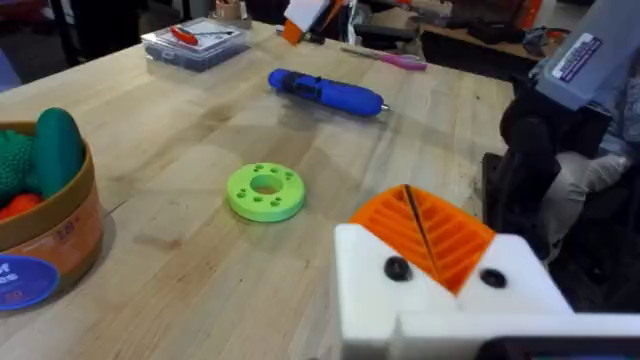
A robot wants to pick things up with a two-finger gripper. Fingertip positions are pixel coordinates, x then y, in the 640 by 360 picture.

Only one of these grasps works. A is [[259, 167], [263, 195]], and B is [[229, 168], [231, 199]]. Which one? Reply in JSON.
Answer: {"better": "A", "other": "finger_hits_object"}

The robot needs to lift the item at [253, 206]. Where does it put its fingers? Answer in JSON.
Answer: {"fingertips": [[216, 210], [266, 192]]}

